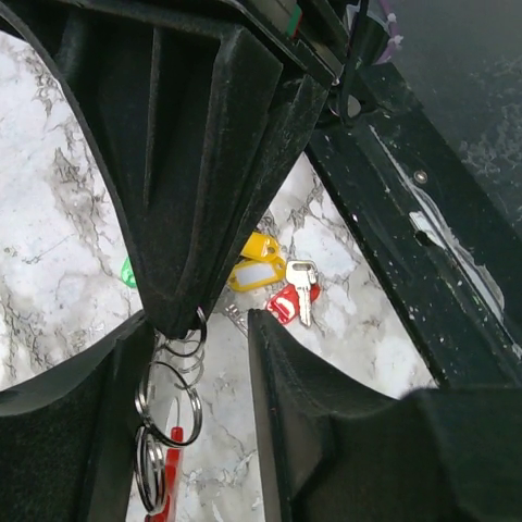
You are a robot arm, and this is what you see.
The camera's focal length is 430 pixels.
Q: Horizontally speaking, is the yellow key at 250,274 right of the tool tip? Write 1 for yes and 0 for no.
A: 1
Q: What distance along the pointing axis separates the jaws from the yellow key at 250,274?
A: 124 millimeters
